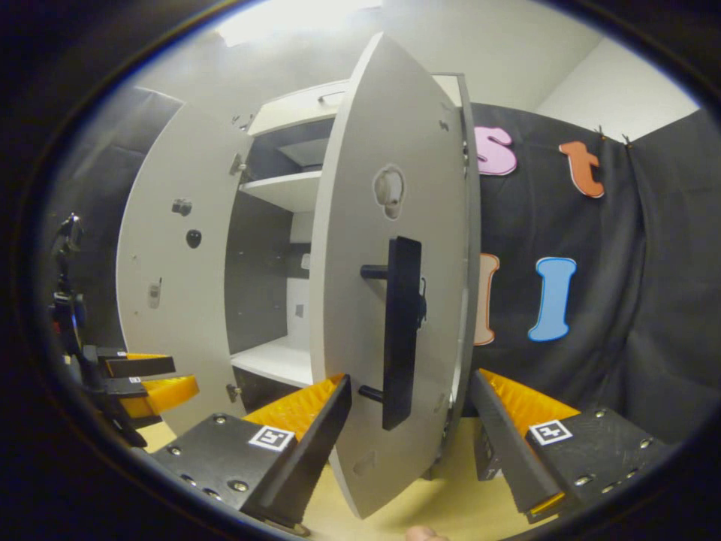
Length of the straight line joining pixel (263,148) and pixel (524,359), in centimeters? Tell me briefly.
The vector from pixel (263,148) to pixel (524,359) has a length of 102.0 centimeters.
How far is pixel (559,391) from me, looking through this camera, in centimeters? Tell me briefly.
Pixel (559,391) sits 50.4 centimeters from the camera.
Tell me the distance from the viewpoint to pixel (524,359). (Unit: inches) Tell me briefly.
From the viewpoint of this photo, pixel (524,359) is 22.3 inches away.
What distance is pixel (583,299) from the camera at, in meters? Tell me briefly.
Along the camera's viewing axis, pixel (583,299) is 0.489 meters out.
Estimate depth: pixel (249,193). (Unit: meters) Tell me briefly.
From the viewpoint of this photo, pixel (249,193) is 0.520 meters away.
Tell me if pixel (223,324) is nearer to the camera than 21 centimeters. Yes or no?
no
